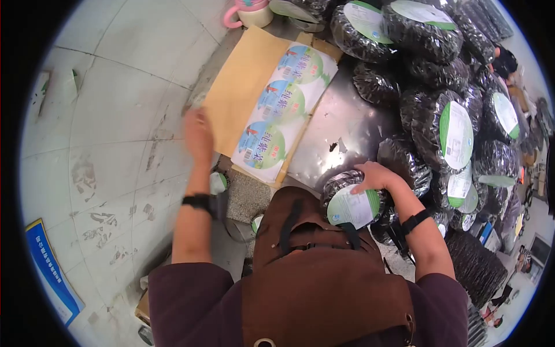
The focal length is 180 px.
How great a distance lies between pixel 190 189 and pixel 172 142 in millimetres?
407

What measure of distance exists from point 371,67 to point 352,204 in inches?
15.86

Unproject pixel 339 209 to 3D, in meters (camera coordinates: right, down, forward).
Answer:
(0.138, 0.098, 0.470)

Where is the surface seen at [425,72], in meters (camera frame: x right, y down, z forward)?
(0.327, -0.243, 0.281)

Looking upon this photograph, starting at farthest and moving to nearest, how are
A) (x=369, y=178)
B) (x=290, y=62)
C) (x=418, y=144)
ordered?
1. (x=290, y=62)
2. (x=369, y=178)
3. (x=418, y=144)

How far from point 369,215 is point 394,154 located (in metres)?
0.191

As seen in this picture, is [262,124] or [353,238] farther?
[262,124]

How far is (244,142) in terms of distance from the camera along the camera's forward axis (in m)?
0.513

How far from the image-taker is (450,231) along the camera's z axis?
1.805 feet

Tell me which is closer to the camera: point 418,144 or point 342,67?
point 418,144

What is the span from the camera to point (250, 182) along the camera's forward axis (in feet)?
4.153

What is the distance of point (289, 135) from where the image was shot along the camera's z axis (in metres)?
0.509

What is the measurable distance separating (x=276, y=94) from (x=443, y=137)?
17.78 inches

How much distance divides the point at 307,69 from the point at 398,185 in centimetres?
40.9

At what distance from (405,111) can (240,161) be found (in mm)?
506

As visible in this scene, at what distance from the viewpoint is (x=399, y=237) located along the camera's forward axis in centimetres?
33.0

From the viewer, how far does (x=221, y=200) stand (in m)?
0.380

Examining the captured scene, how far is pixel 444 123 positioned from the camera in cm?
25.3

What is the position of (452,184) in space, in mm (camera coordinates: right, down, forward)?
(463, 31, 347)

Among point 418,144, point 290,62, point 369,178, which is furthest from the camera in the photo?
point 290,62

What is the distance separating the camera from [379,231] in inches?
19.76

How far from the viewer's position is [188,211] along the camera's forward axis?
312mm

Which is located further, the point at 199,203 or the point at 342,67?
the point at 342,67
